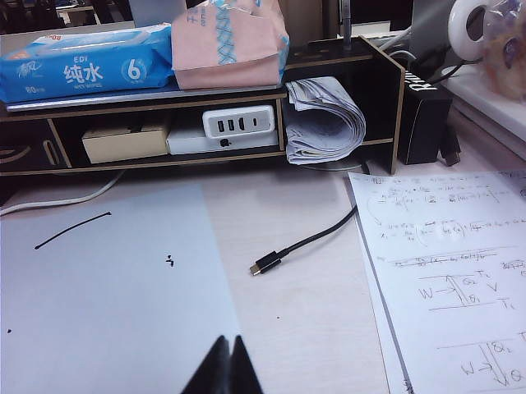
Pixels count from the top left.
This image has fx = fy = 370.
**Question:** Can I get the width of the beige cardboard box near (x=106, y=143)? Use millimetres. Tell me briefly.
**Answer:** Side to side, the width of the beige cardboard box near (x=106, y=143) is about 39 millimeters.

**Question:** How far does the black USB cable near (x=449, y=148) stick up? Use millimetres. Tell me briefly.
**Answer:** In this pose, the height of the black USB cable near (x=449, y=148) is 35 millimeters.

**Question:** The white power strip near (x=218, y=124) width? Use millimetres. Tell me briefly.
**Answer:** To fit around the white power strip near (x=218, y=124), the fingers should spread 30 millimeters.

